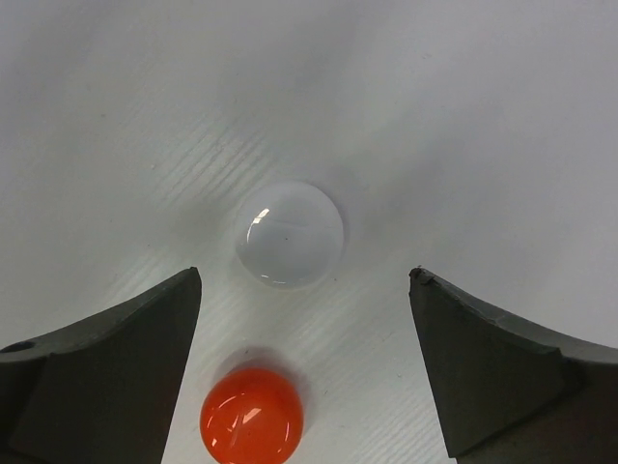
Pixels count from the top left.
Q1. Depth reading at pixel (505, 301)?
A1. ~0.184 metres

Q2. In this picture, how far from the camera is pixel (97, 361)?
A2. ~0.076 metres

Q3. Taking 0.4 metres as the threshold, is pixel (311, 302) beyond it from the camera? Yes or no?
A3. no

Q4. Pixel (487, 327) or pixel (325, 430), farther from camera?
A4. pixel (325, 430)

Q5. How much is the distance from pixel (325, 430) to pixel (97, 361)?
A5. ~0.149 metres

